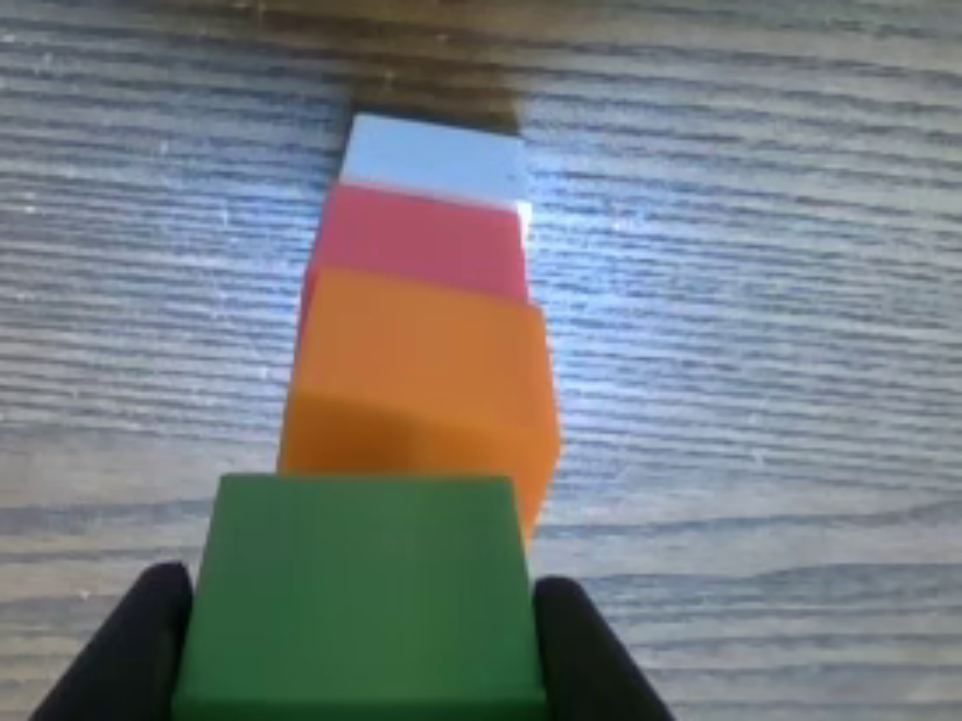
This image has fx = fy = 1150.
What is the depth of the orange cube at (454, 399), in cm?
11.2
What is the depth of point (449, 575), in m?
0.09
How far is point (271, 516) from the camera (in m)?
0.09
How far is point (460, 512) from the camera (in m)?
0.10
